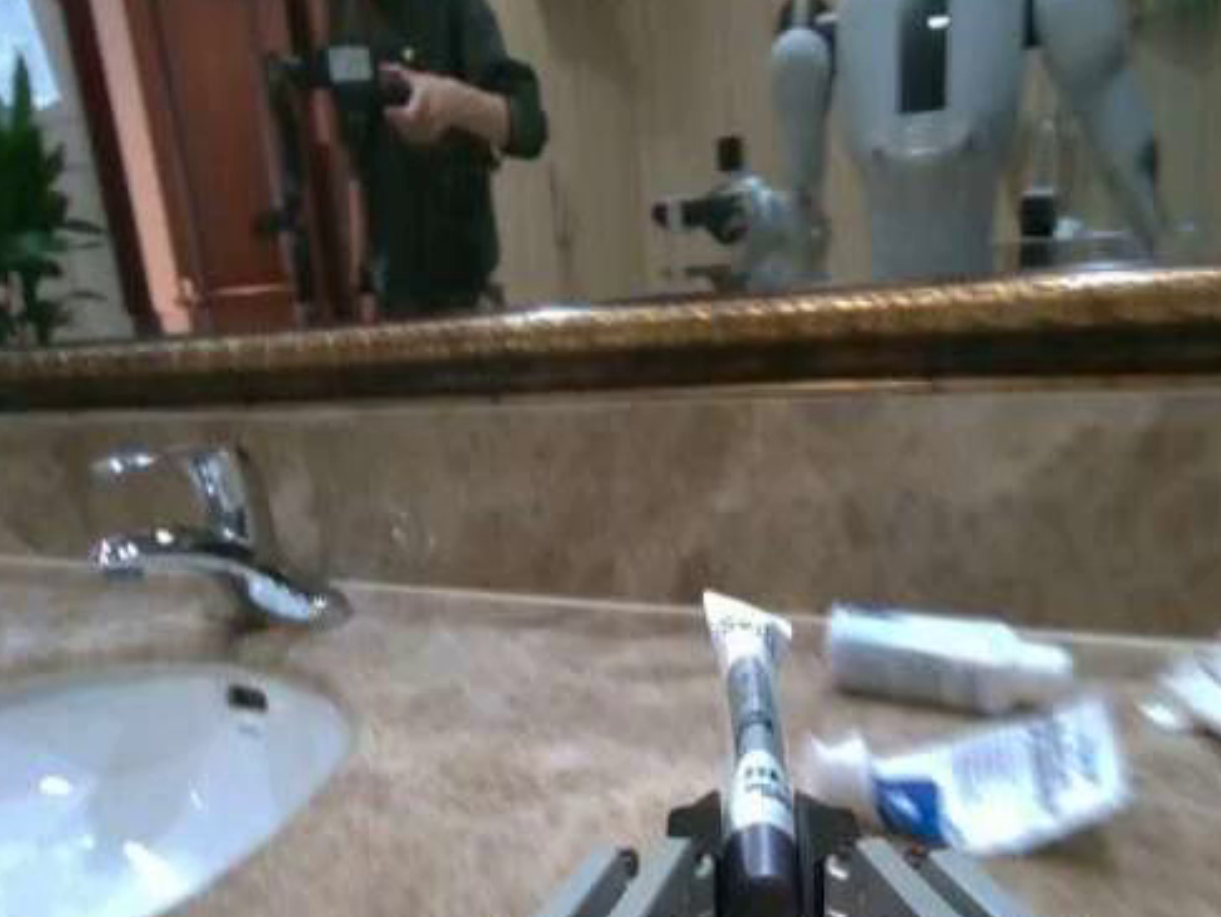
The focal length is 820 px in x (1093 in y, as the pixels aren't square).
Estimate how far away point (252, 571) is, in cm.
66.0
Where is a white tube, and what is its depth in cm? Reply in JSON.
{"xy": [930, 659], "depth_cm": 47.2}
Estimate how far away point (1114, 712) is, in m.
0.47
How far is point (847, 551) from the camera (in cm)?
58.6
